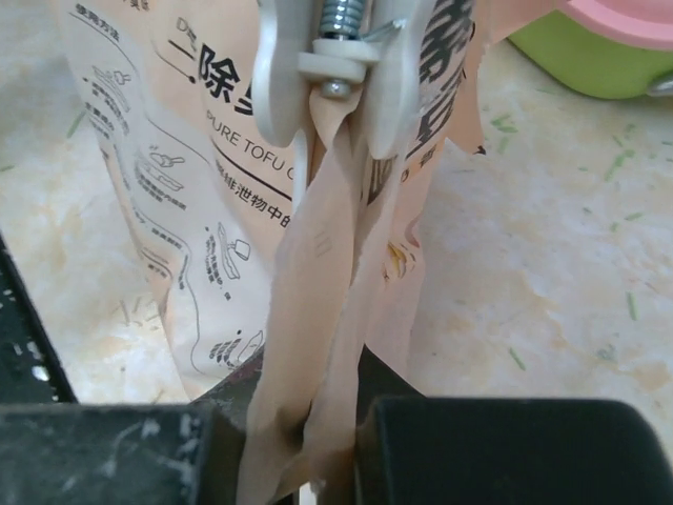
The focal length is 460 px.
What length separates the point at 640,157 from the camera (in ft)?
1.04

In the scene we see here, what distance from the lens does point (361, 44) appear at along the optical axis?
7.5cm

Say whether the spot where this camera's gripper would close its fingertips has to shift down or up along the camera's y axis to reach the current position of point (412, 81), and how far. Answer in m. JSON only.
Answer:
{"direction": "up", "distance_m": 0.050}

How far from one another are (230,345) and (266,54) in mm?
128

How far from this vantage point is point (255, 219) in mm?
148

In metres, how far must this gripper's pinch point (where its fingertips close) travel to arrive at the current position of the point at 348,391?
0.07

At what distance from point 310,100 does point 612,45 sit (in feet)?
0.91

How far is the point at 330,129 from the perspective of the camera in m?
0.08

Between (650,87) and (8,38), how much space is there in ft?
1.68

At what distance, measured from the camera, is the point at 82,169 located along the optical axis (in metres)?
0.33

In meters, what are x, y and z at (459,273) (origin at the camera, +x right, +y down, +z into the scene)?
(0.078, 0.013, 0.288)

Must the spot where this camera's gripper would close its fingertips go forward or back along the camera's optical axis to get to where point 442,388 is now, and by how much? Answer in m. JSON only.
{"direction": "forward", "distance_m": 0.111}

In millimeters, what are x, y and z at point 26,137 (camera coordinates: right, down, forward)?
(-241, -90, 350)

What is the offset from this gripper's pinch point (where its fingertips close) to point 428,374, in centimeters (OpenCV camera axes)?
(5.8, 4.9, 11.5)

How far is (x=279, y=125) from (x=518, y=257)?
0.812 ft

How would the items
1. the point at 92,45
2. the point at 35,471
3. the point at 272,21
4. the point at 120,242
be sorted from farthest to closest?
the point at 120,242 > the point at 92,45 > the point at 272,21 > the point at 35,471

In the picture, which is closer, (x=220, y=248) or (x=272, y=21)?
(x=272, y=21)

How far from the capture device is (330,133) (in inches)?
3.20

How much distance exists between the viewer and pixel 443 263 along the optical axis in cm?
29.2

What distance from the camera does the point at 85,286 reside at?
296 millimetres

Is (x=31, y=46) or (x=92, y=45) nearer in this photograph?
(x=92, y=45)

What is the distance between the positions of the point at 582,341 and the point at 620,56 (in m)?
0.18

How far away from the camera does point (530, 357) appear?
0.869 ft

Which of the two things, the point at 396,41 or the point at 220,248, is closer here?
the point at 396,41

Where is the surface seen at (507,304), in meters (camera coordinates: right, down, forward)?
(0.105, 0.032, 0.279)

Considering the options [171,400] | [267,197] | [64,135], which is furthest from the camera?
[64,135]

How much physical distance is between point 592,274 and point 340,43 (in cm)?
26.7
